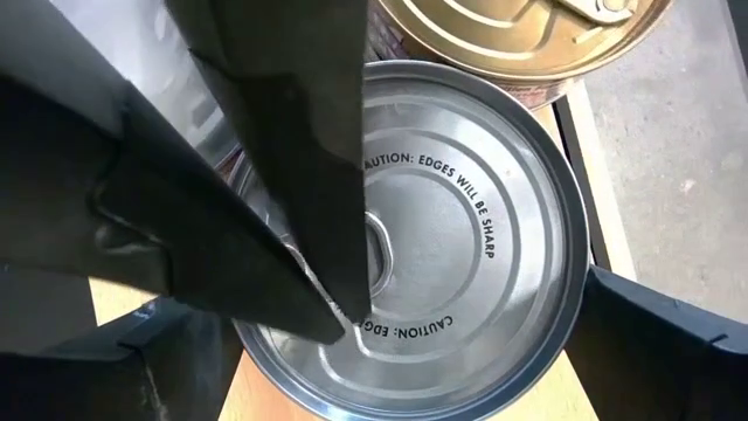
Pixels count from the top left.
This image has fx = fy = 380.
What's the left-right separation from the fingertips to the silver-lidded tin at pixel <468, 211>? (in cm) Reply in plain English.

1.2 cm to the right or so.

